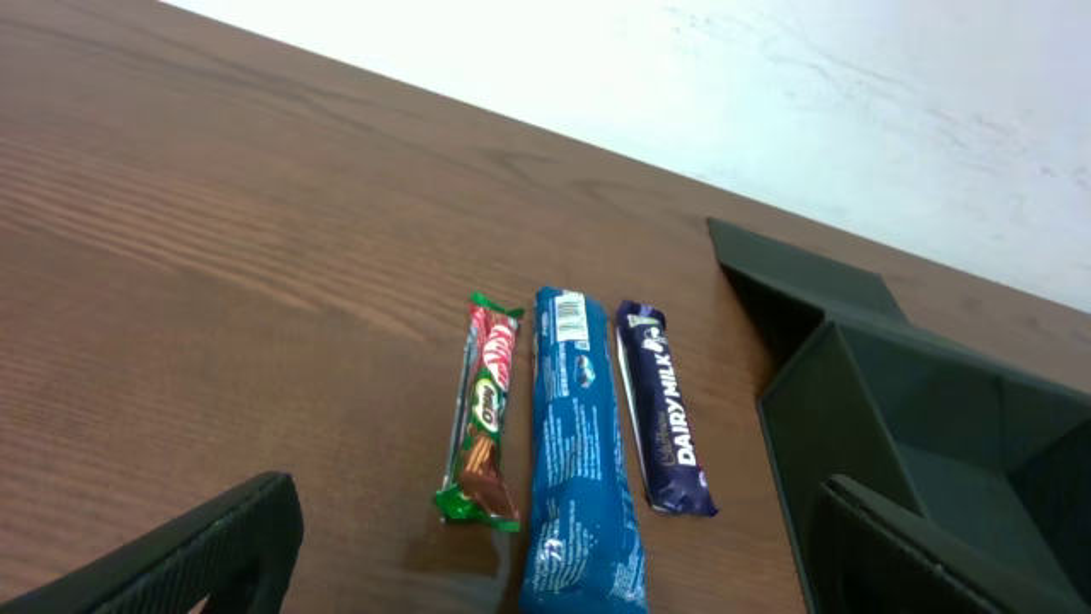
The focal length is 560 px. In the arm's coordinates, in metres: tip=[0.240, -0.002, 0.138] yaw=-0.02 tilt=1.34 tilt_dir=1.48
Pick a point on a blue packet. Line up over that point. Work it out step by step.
Blue packet: at (585, 560)
Where the gripper would land: below the image
Offset right in the image ≈ 0.051 m
Offset up in the image ≈ 0.049 m
Image right, in the arm's axes = (cos(yaw), sin(yaw)) = (cos(-0.02), sin(-0.02)) = (1.000, -0.020)
Image up, in the arm's axes = (-sin(yaw), cos(yaw)) = (0.020, 1.000)
Move = offset right × image right + offset up × image up = 0.051 × (1.000, -0.020) + 0.049 × (0.020, 1.000) = (0.052, 0.048) m
Goal = tip + move = (0.240, -0.002) + (0.052, 0.048) = (0.292, 0.046) m
Distance to move = √(0.052² + 0.048²) = 0.071 m
Lined up to begin with (within 0.02 m)? 0.071 ≥ 0.02, so no
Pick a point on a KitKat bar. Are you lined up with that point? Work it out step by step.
KitKat bar: at (471, 497)
Where the gripper would land: below the image
Offset right in the image ≈ 0.007 m
Offset up in the image ≈ 0.074 m
Image right, in the arm's axes = (cos(yaw), sin(yaw)) = (cos(-0.02), sin(-0.02)) = (1.000, -0.020)
Image up, in the arm's axes = (-sin(yaw), cos(yaw)) = (0.020, 1.000)
Move = offset right × image right + offset up × image up = 0.007 × (1.000, -0.020) + 0.074 × (0.020, 1.000) = (0.008, 0.074) m
Goal = tip + move = (0.240, -0.002) + (0.008, 0.074) = (0.248, 0.072) m
Distance to move = √(0.008² + 0.074²) = 0.074 m
Lined up (within 0.02 m)? 0.074 ≥ 0.02, so no
